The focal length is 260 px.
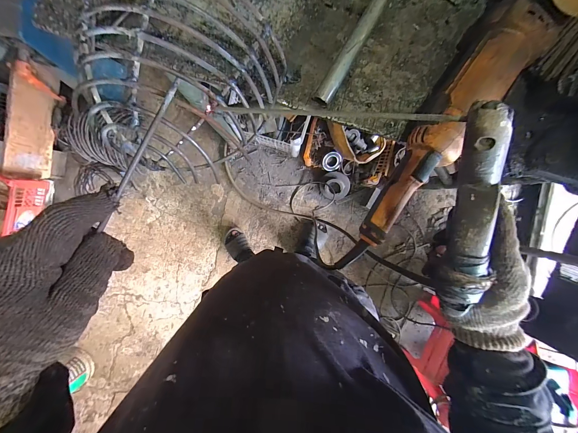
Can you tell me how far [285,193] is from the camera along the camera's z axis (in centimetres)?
123.6

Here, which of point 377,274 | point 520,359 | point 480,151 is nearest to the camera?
point 480,151

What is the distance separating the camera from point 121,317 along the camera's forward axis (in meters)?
1.272

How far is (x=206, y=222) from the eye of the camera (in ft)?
4.076

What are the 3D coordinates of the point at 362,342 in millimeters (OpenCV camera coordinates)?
(80, 136, 275)

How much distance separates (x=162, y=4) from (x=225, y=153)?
884mm

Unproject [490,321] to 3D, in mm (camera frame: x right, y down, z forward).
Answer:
(192, 100, 242)

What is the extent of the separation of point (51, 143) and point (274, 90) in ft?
4.174

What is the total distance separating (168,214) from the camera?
1243 mm

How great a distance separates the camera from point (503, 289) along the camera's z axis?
23.5 centimetres

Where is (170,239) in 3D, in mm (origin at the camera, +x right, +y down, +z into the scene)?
(-582, 115, 1259)

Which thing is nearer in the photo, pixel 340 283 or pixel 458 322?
pixel 458 322

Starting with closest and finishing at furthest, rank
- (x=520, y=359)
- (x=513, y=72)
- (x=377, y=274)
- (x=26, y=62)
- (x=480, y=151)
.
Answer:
1. (x=480, y=151)
2. (x=520, y=359)
3. (x=513, y=72)
4. (x=26, y=62)
5. (x=377, y=274)

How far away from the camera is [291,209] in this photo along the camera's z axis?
124.2 centimetres

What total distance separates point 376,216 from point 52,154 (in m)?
1.432

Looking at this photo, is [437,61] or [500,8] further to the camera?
[437,61]

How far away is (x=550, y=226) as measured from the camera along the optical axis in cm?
113.9

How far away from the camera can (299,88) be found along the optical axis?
343mm

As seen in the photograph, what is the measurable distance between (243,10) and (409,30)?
22.3cm

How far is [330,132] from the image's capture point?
3.414ft

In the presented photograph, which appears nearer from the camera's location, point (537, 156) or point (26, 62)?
point (537, 156)

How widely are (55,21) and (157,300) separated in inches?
47.51

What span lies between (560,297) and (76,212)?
4.509 feet
